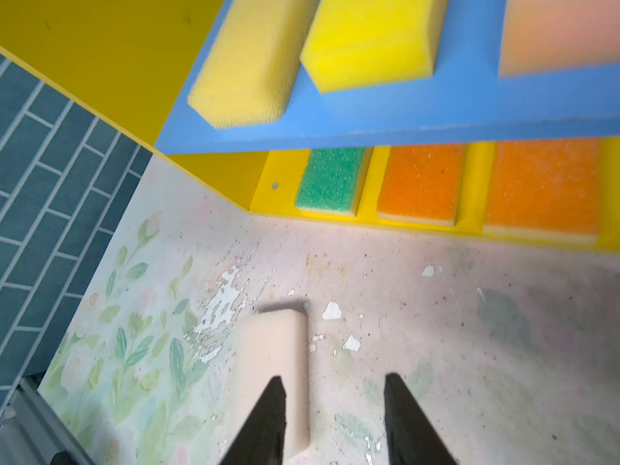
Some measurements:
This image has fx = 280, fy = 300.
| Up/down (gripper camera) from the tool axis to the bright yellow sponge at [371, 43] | Up. |
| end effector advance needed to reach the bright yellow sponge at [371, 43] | 10 cm. |
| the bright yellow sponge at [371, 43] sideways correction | Right: 2 cm. |
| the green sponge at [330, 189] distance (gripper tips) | 22 cm. |
